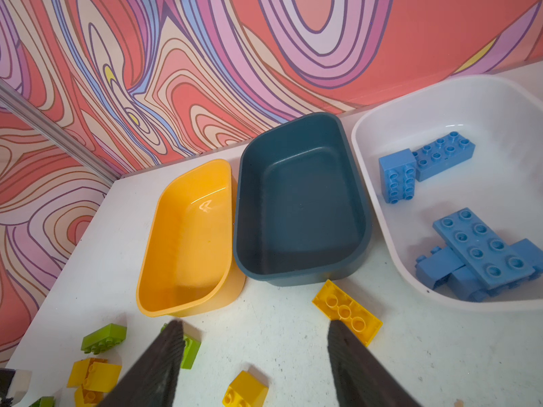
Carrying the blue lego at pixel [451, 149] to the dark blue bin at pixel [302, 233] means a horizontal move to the left in the frame.
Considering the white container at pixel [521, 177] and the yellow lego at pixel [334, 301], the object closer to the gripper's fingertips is the yellow lego.
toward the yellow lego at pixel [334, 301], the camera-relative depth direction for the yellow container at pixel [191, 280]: closer
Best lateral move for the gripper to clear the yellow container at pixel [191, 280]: right.
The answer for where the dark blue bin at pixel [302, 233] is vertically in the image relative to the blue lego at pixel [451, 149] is down.
